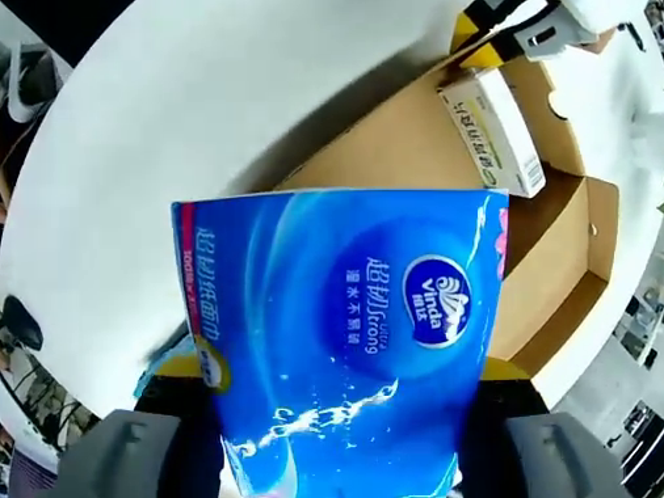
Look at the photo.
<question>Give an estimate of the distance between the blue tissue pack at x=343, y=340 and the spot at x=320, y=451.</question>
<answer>0.039 m</answer>
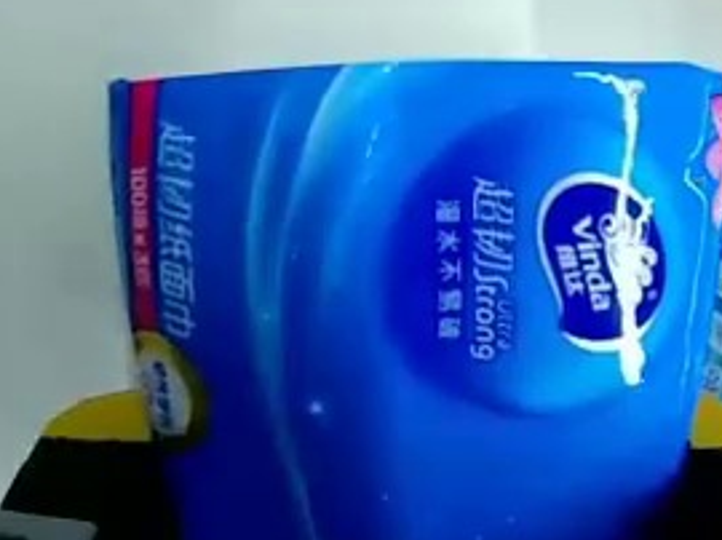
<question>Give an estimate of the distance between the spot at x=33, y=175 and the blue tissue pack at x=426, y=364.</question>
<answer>0.136 m</answer>
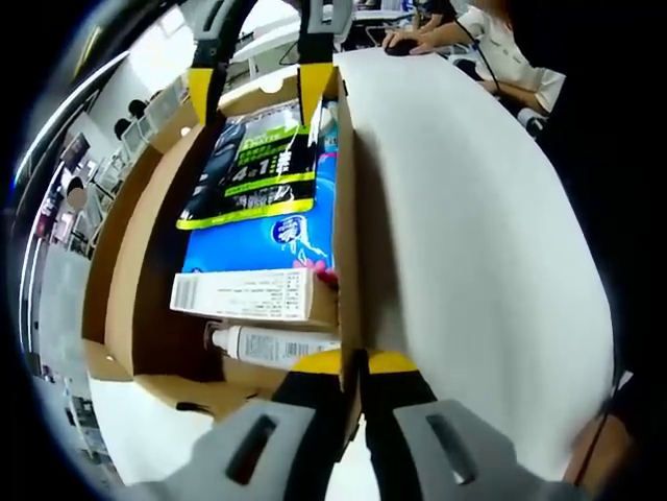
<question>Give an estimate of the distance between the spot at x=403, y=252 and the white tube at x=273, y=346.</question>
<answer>0.122 m</answer>
